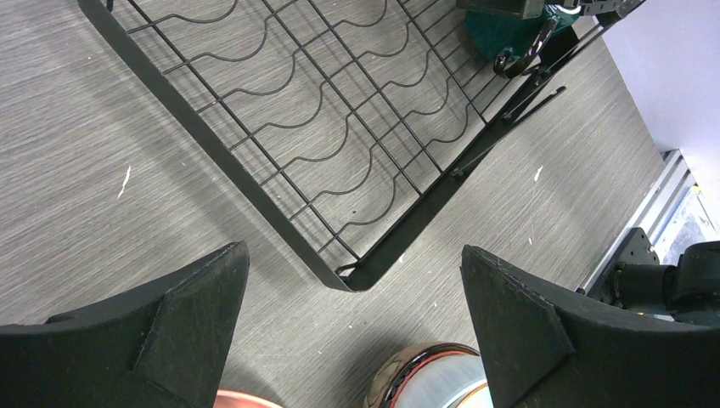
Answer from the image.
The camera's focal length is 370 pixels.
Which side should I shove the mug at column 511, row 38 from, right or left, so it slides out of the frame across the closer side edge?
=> left
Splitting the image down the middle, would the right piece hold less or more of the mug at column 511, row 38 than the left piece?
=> more
